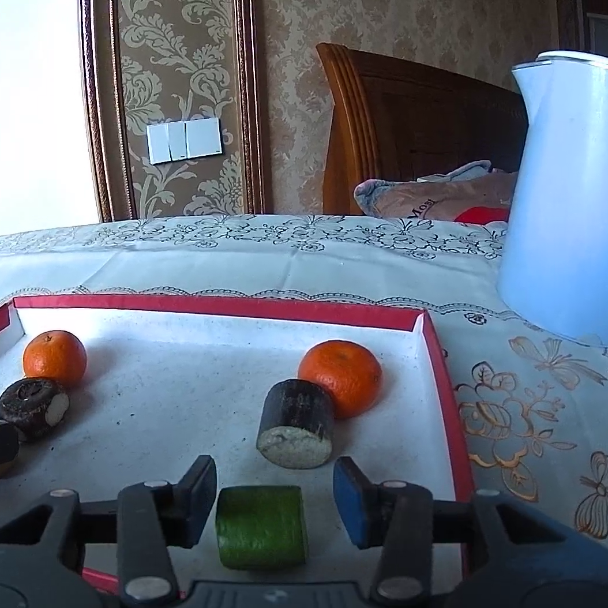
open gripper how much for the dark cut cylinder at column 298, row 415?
3.2 cm.
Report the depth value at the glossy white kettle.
26.0 cm.
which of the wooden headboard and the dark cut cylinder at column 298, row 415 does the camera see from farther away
The wooden headboard.
